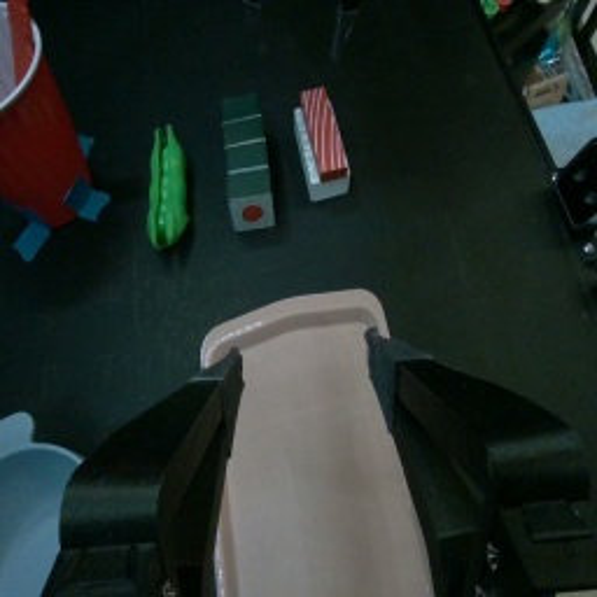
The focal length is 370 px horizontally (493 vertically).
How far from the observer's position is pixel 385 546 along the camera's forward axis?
0.259m

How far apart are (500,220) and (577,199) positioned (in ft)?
0.225

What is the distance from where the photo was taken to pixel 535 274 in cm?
32.3

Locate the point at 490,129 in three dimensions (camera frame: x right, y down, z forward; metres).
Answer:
(0.196, -0.132, 0.372)

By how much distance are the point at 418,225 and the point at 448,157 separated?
7.0 cm

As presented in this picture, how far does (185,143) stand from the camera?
37.2cm

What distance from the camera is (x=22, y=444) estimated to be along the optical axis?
229 millimetres

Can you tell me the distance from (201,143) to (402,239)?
0.696ft

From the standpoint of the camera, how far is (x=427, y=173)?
356mm

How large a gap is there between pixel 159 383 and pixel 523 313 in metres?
0.310

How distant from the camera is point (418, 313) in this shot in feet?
1.026

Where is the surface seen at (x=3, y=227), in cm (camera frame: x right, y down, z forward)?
(-28.3, -5.3, 34.6)

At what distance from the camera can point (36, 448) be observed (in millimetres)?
228

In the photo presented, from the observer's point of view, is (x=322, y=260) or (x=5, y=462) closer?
(x=5, y=462)

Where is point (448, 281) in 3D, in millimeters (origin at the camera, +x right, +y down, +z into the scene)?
(131, -13, 322)

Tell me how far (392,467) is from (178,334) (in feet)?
0.628

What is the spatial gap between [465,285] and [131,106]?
36.3 centimetres

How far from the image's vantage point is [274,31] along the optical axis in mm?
419

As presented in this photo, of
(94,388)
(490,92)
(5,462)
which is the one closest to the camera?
(5,462)

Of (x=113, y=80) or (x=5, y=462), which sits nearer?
(x=5, y=462)

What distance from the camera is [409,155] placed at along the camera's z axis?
363mm

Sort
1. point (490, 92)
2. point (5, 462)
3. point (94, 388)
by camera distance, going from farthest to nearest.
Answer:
point (490, 92)
point (94, 388)
point (5, 462)

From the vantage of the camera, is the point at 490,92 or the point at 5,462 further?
the point at 490,92
